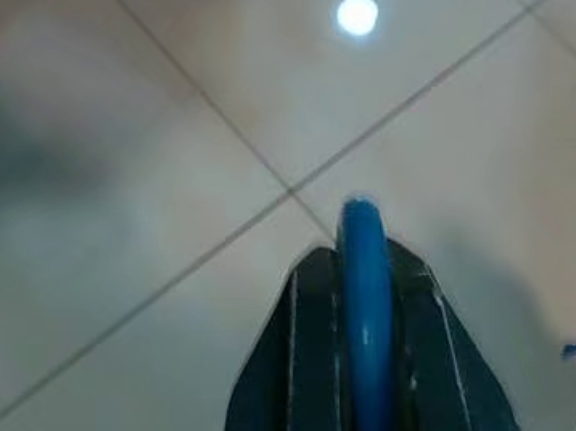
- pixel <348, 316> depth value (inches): 3
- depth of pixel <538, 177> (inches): 36
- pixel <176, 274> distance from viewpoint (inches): 31
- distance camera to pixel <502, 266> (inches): 34
